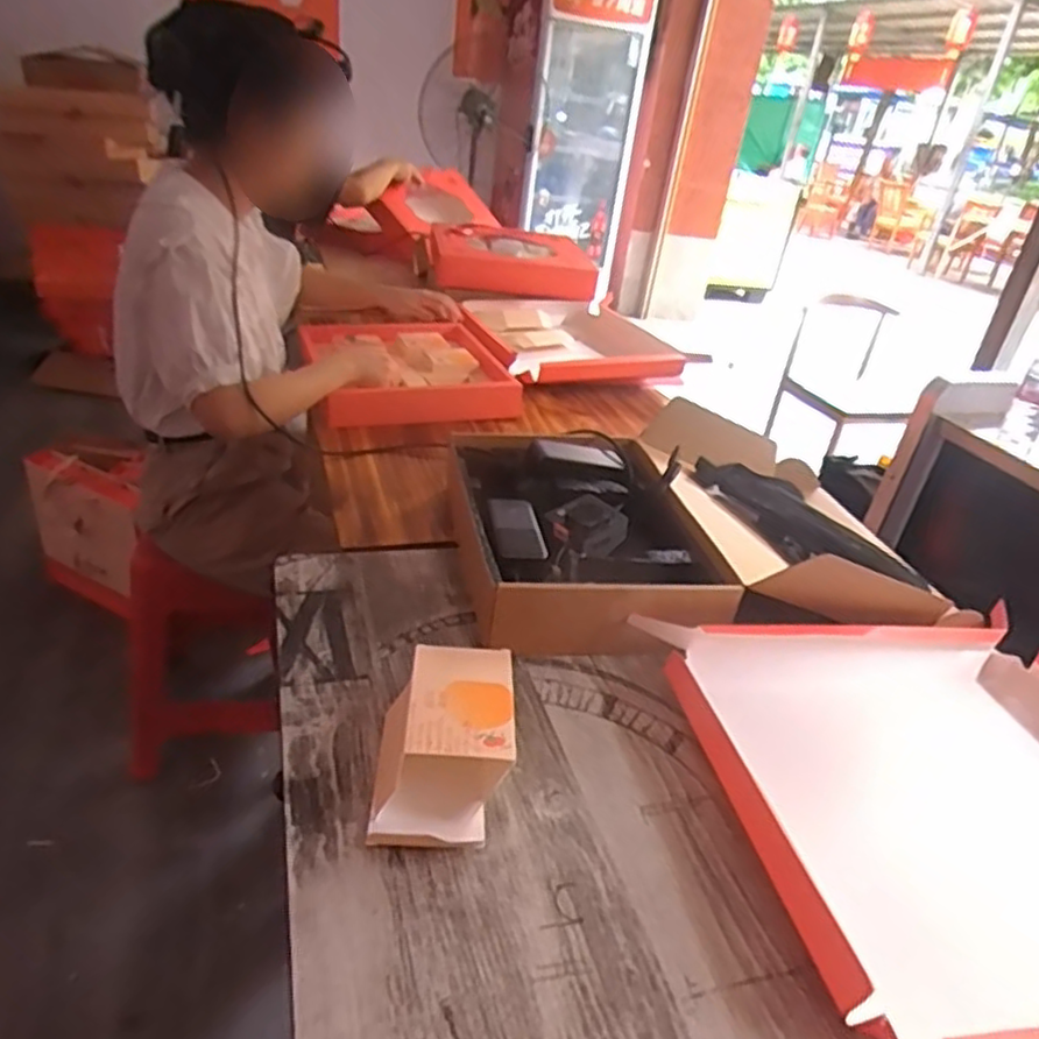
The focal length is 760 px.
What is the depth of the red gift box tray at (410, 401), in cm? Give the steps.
Opposite edges: (319, 406), (523, 401)
Actual size ~ 36.7 cm
Size in the image = sqrt((523 - 319)**2 + (406 - 401)**2) = 204 px
Depth = focal length * actual size / size in the image = 760 * 36.7 / 204 = 136.7 cm
